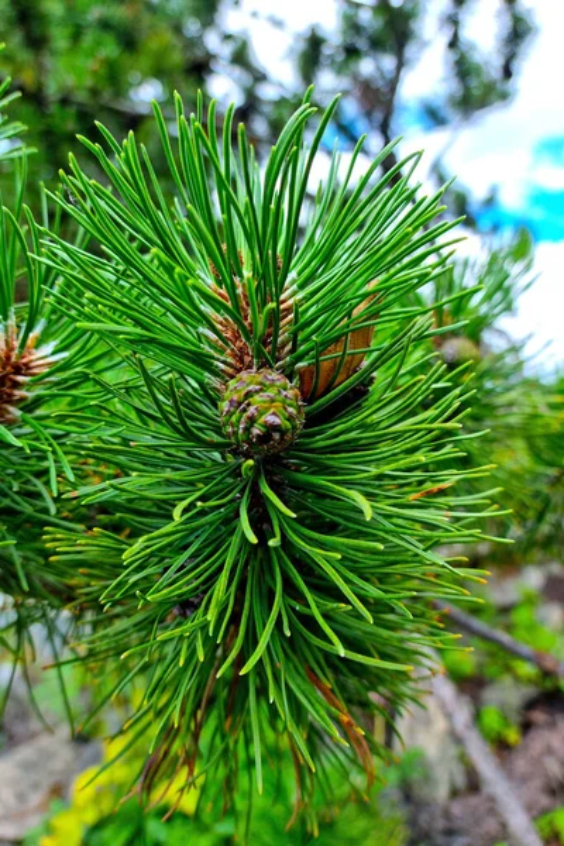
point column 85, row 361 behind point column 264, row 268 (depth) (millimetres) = 59
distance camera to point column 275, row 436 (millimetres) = 225
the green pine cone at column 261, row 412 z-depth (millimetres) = 223
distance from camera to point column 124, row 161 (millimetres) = 219
